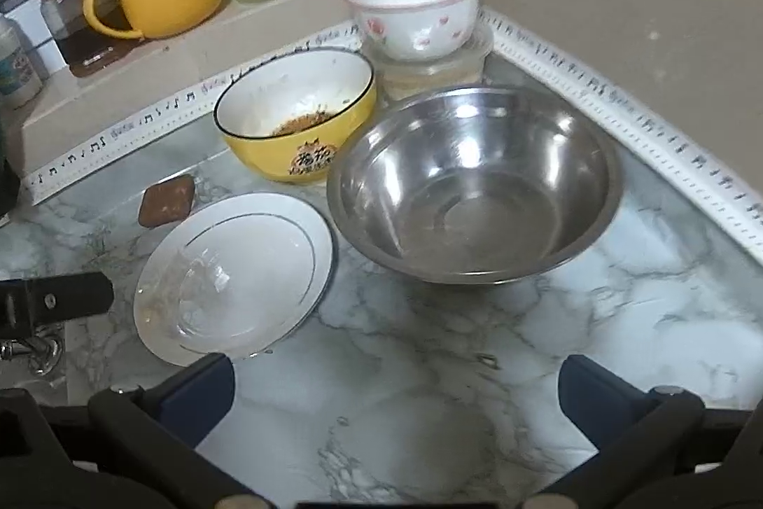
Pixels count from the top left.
Q: What distance separates the large steel bowl located at (473, 181) from the white plate located at (235, 279)? Answer in cm. Write numbers in words.
A: nineteen centimetres
Q: how wide is the large steel bowl located at (473, 181), more than 10 centimetres? Return a boolean.
A: true
